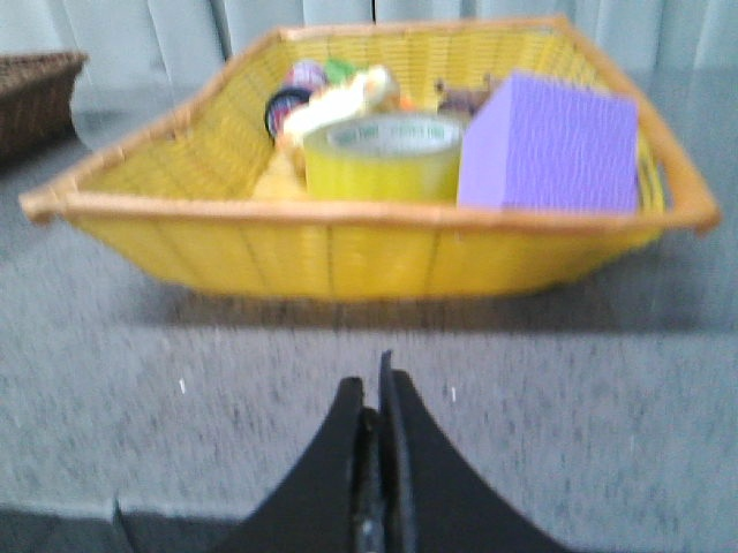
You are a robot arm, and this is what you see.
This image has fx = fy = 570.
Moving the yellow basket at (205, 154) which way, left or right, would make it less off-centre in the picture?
right

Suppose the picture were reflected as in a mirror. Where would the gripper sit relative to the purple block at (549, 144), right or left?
right

